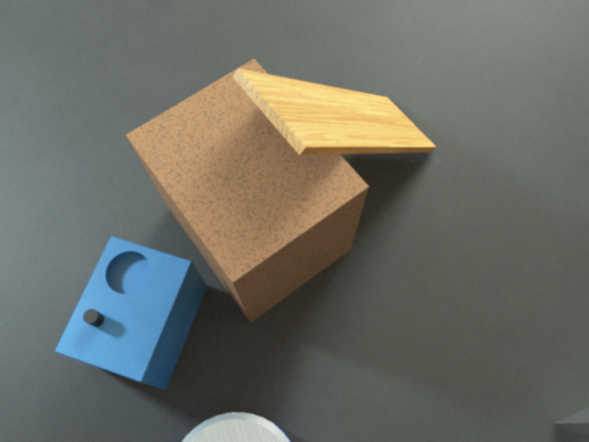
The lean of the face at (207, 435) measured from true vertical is 90°.
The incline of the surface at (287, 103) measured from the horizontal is 46°.
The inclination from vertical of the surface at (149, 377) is 0°.
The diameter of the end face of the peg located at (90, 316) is 0.9 centimetres.
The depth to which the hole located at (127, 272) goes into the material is 0.8 centimetres.
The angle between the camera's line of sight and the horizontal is 68°.
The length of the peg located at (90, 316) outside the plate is 1.1 centimetres.
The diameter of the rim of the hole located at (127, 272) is 2.9 centimetres.
